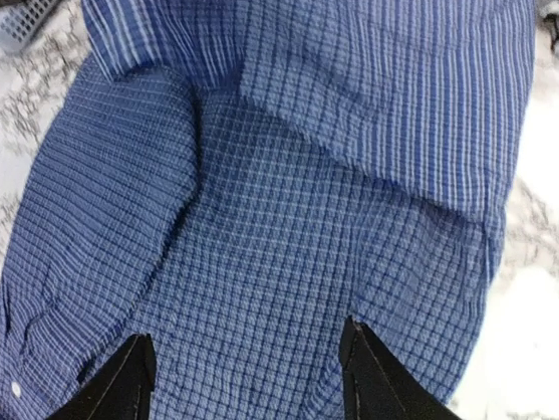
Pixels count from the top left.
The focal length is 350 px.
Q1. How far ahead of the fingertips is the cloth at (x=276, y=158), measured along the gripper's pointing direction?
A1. It's 6.3 in.

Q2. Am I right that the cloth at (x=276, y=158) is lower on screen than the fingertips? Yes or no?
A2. No.

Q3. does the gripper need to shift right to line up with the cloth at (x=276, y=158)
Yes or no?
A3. yes

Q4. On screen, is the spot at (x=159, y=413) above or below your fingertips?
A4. The spot at (x=159, y=413) appears below the fingertips in the picture.

